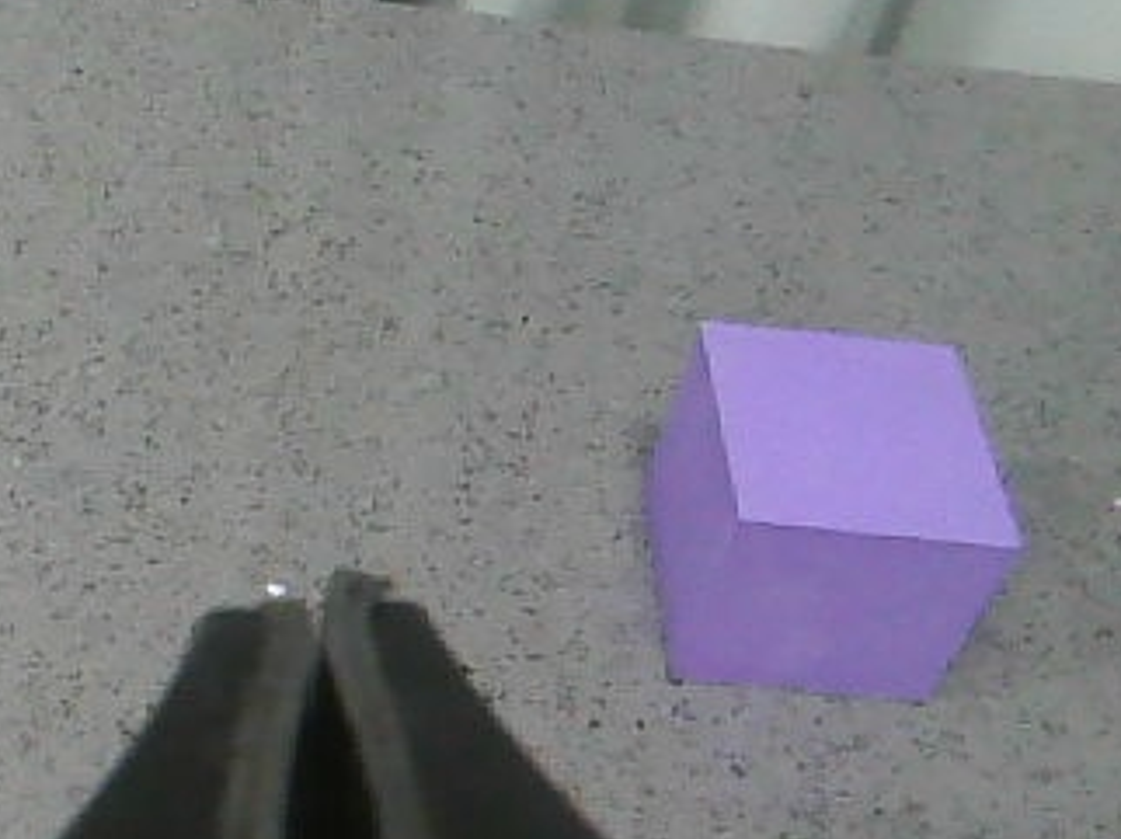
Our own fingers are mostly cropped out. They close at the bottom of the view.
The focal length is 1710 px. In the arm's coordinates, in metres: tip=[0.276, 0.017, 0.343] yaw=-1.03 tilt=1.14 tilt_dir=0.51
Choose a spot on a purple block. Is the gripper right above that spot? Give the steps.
Purple block: at (830, 506)
Spot straight below the gripper: below the image
Offset right in the image ~ 0.129 m
Offset up in the image ~ 0.174 m
Image right, in the arm's axes = (cos(yaw), sin(yaw)) = (cos(-1.03), sin(-1.03)) = (0.515, -0.857)
Image up, in the arm's axes = (-sin(yaw), cos(yaw)) = (0.857, 0.515)
Move = offset right * image right + offset up * image up = 0.129 * (0.515, -0.857) + 0.174 * (0.857, 0.515) = (0.216, -0.021) m
New position = tip + move = (0.276, 0.017) + (0.216, -0.021) = (0.492, -0.004) m
Distance to move = sqrt(0.216**2 + (-0.021)**2) = 0.217 m
Lined up (within 0.02 m)? 0.217 >= 0.02, so no
